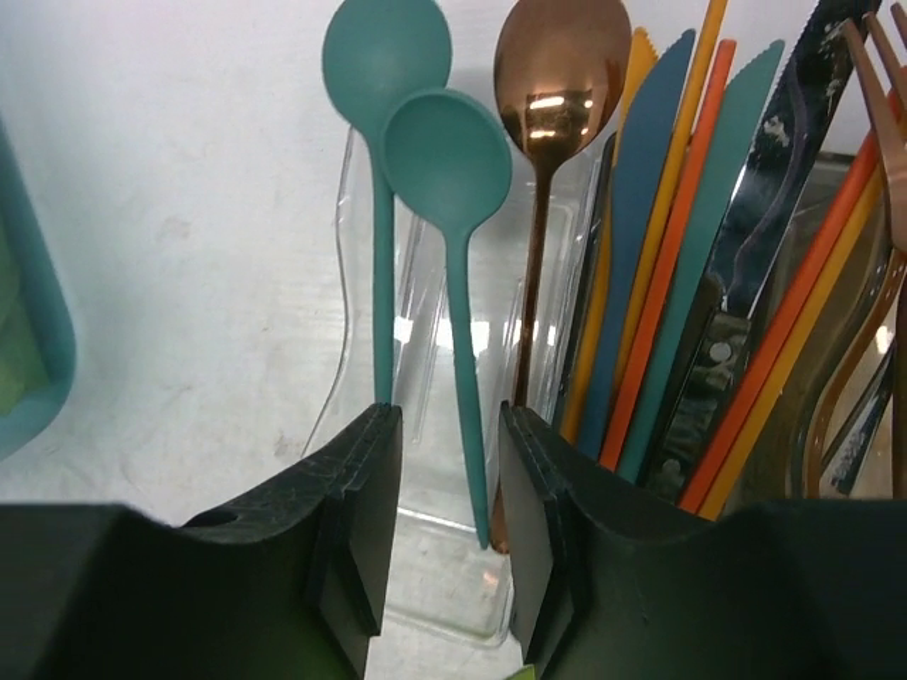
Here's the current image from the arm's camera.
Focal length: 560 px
**Suppose the robot picks up the teal round-bowled metal spoon at (445, 152), then the fork at (893, 155). Which way does its hand move between the picks, left or right?**
right

**If the teal round-bowled metal spoon at (445, 152) had been mistakenly moved to exactly where the fork at (893, 155) is, which way would it need to go back in the image, right or left?**
left

